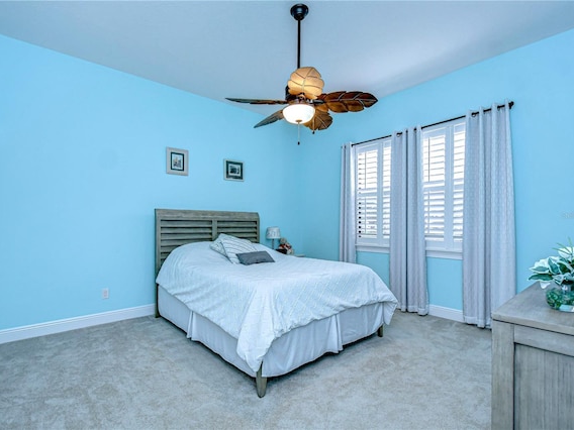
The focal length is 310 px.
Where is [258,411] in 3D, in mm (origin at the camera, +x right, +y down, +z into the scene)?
(-175, 1171, 1832)

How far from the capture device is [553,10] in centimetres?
255

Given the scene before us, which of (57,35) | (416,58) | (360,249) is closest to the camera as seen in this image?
(57,35)

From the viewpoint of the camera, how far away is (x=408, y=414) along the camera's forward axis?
1.83 meters

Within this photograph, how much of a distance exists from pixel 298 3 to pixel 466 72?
2166 millimetres

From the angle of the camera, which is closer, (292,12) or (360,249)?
(292,12)

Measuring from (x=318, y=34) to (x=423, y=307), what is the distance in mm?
3128

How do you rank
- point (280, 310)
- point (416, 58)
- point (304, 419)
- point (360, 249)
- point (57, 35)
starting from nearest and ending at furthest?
point (304, 419) < point (280, 310) < point (57, 35) < point (416, 58) < point (360, 249)

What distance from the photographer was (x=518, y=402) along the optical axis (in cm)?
108

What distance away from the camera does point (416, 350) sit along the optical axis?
2708 mm

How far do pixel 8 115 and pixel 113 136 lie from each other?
888mm

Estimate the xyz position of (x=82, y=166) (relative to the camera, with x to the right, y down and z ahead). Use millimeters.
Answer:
(-2152, -514, 3146)

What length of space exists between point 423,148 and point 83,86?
3.88 m

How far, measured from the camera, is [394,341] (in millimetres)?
2906

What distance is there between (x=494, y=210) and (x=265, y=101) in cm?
251

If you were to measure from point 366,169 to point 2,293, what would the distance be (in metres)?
4.29

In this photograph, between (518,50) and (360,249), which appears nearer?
(518,50)

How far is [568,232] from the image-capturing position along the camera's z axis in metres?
2.84

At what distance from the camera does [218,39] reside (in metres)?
2.83

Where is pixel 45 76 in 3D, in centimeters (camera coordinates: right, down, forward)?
(-238, -137, 294)

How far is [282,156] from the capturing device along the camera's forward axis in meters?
5.04

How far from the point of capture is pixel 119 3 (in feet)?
7.70
